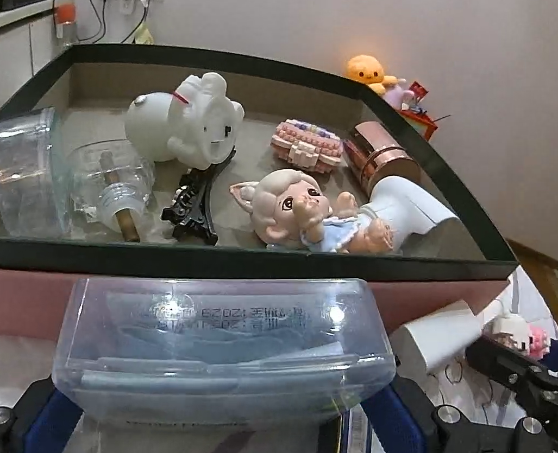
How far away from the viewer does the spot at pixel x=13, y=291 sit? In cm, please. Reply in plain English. The spot at pixel x=13, y=291 has a depth from the camera of 8 cm.
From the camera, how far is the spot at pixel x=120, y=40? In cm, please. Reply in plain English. The spot at pixel x=120, y=40 appears at a camera distance of 101 cm.
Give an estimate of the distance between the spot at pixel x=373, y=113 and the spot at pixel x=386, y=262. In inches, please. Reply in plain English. The 3D distance between the spot at pixel x=373, y=113 and the spot at pixel x=386, y=262 comes to 9 in.
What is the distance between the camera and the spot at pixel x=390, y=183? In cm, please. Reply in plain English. Looking through the camera, the spot at pixel x=390, y=183 is about 18 cm away.
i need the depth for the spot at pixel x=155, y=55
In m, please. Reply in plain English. From the lens, the spot at pixel x=155, y=55 is about 0.24 m away.
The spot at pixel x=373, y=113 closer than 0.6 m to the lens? Yes
